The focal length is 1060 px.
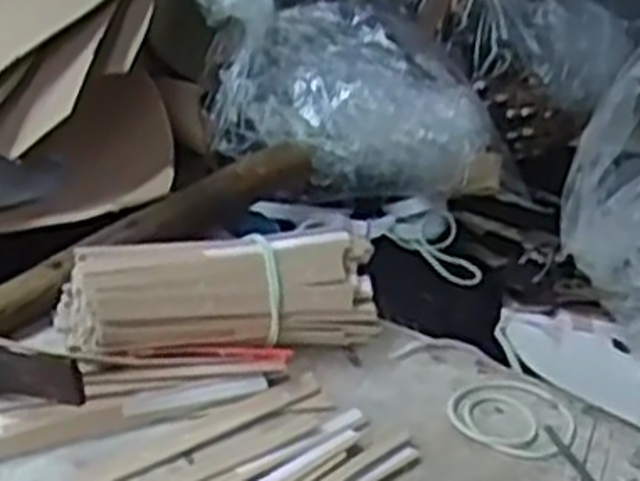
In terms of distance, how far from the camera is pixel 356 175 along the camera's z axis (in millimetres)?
542

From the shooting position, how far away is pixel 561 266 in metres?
0.540

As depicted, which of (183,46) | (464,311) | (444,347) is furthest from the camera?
(183,46)

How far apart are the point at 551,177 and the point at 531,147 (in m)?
0.031

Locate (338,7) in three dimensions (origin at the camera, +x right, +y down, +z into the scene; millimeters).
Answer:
(10, -128, 584)

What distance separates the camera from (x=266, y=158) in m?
0.508

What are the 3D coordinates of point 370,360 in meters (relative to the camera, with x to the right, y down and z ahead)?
(0.021, 0.049, 0.438)

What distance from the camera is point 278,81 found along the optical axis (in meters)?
0.554

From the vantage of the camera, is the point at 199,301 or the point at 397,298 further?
the point at 397,298

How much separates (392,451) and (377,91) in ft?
0.671

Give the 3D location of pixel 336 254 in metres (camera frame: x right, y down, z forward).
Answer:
(0.007, 0.006, 0.421)

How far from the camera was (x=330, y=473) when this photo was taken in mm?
371

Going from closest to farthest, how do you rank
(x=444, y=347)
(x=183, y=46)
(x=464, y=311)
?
(x=444, y=347)
(x=464, y=311)
(x=183, y=46)

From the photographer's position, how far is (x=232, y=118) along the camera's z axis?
1.859ft

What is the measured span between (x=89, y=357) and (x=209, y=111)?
22.2 centimetres

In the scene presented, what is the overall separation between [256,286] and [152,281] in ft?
0.132

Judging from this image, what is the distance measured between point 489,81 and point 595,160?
0.492 ft

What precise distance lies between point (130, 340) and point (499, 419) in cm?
14.4

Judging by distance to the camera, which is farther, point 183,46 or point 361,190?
point 183,46

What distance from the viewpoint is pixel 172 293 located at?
1.299 feet

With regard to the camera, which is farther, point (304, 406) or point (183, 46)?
point (183, 46)

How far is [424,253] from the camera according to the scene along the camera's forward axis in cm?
55.9

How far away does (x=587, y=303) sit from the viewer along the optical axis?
534mm
